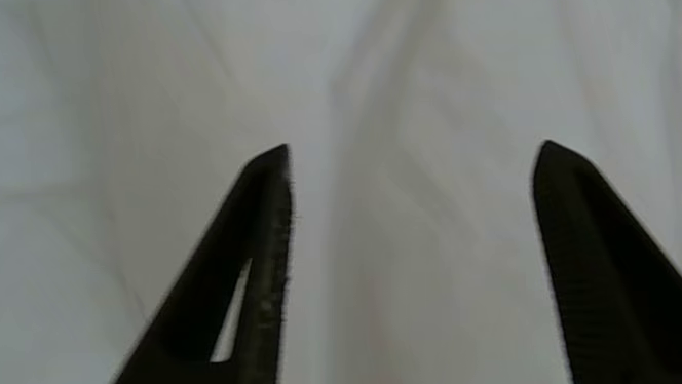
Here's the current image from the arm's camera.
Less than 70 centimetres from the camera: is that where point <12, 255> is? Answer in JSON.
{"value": true}
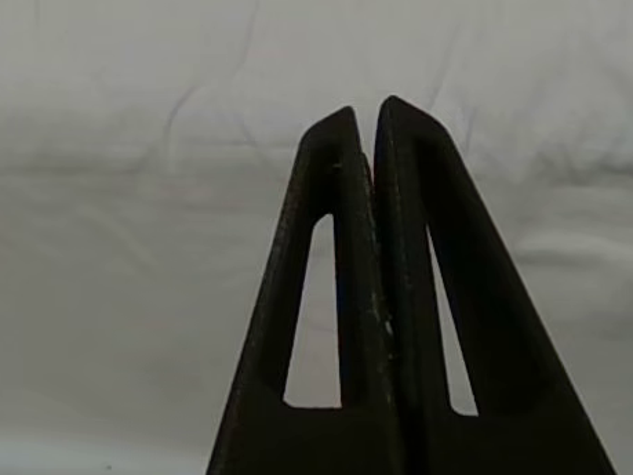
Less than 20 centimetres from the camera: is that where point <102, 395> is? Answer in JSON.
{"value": false}
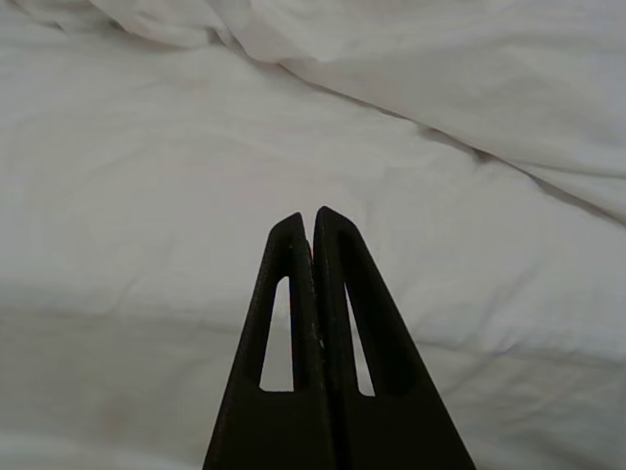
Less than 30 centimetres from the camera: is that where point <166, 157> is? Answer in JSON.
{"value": false}
